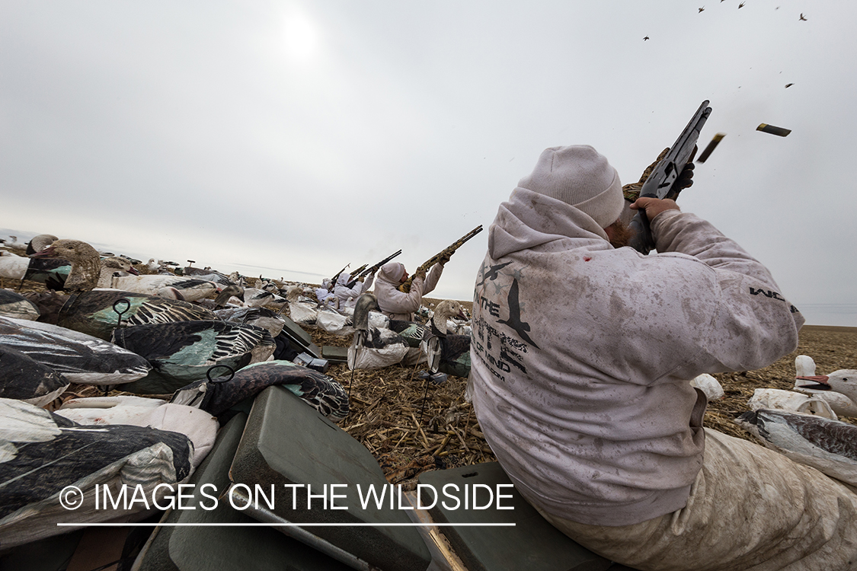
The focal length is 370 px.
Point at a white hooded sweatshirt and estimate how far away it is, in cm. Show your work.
Position in the image: (612, 355)
Edges: (529, 501), (686, 213)
Size in pixels = √((686 - 529)² + (501 - 213)²) = 328 px
Physical size ≈ 65.1 cm
Depth = focal length × physical size / size in pixels = 370 × 65.1 / 328 = 73.4 cm
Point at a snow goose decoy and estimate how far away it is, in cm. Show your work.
Position in the image: (113, 311)
Edges: (26, 295), (216, 316)
Size in pixels = √((216 - 26)² + (316 - 295)²) = 191 px
Physical size ≈ 73.2 cm
Depth = focal length × physical size / size in pixels = 370 × 73.2 / 191 = 141.8 cm
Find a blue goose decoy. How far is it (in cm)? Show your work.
Position in the image: (262, 379)
Edges: (173, 394), (344, 390)
Size in pixels = √((344 - 173)² + (394 - 390)²) = 171 px
Physical size ≈ 44.7 cm
Depth = focal length × physical size / size in pixels = 370 × 44.7 / 171 = 96.7 cm
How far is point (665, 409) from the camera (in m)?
0.736
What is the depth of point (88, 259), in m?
1.970
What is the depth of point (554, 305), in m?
0.738
